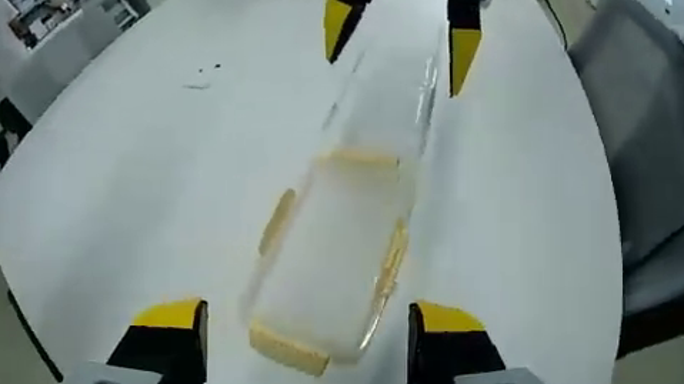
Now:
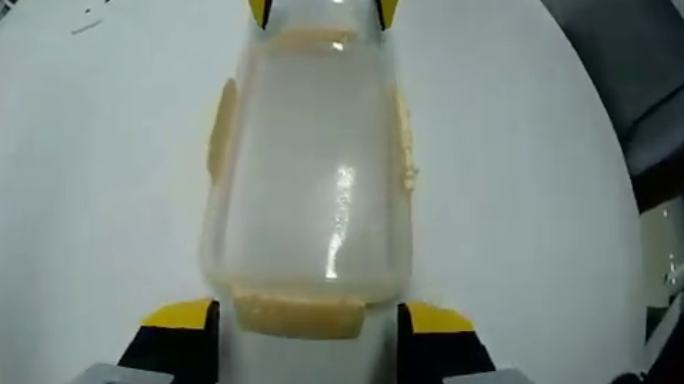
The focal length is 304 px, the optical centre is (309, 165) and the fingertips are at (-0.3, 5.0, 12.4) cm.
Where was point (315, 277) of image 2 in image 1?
[311, 333]
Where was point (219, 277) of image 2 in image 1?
[249, 317]
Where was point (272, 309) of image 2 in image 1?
[274, 344]
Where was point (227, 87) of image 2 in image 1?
[289, 191]
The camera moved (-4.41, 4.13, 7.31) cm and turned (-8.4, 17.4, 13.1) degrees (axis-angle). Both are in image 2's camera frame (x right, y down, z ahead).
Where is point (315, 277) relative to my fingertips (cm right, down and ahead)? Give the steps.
Same point in image 1: (311, 333)
Lens distortion: large, but it has little effect on this depth
Corrected for the turn = (311, 333) rotated by (8.4, -17.4, -13.1) degrees = (252, 288)
Parallax in x = 252 - 315 = -63 px
Pixels from centre = 252 - 309 = -57 px
Depth = (focal length * move right - pixels from centre * move ahead) / parallax = (304 * (-4.41) - (-57) * 7.31) / (-63) = (-1340.64 - (-416.67)) / (-63) = -923.97 / (-63) = 14.7 cm
Right of the camera ≈ 0.3 cm
Down from the camera ≈ 5.7 cm
From the fingertips = (right, down, depth) - fingertips = (0.3, 5.7, 14.7) - (-0.3, 5.0, 12.4) = (0.6, 0.7, 2.3) cm
Would closing now pinch that exact spot? no
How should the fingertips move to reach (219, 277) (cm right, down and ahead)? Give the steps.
Same point in image 1: (249, 317)
Lens distortion: too large to triangulate
Depth ≈ 15.0 cm
Right of the camera ≈ -4.8 cm
Down from the camera ≈ 6.0 cm
From the fingertips = (right, down, depth) - fingertips = (-4.8, 6.0, 15.0) - (-0.3, 5.0, 12.4) = (-4.5, 1.0, 2.6) cm
Would closing now pinch that exact spot? no
